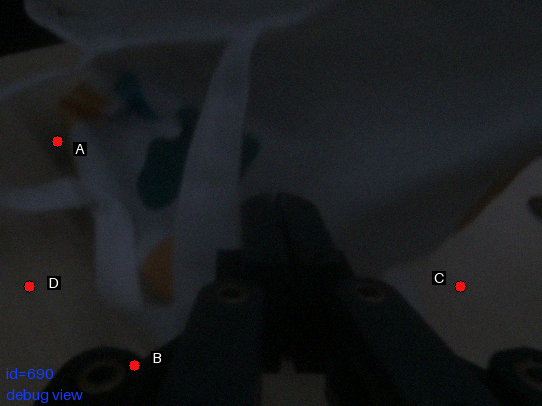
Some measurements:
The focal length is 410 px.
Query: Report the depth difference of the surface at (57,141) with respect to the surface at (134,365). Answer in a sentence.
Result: I'd say 32.4 centimetres.
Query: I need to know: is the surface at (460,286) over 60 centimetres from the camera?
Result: nope
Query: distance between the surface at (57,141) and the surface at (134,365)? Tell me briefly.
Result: Somewhere around 38.3 centimetres.
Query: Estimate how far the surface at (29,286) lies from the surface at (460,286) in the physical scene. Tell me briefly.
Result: Around 31.6 centimetres, point to point.
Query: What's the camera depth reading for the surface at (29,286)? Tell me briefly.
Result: Maybe 27.0 centimetres.
